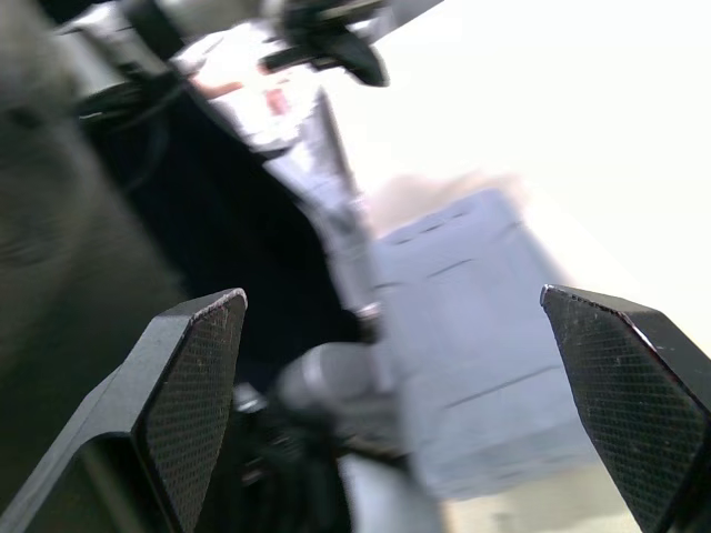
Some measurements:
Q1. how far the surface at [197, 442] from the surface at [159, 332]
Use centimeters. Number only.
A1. 1.9

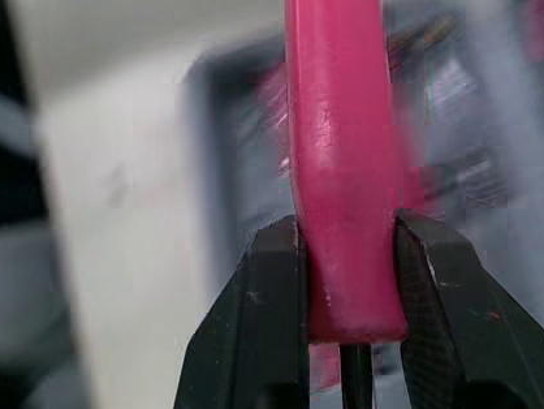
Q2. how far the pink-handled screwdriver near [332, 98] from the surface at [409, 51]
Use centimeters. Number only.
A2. 12.1

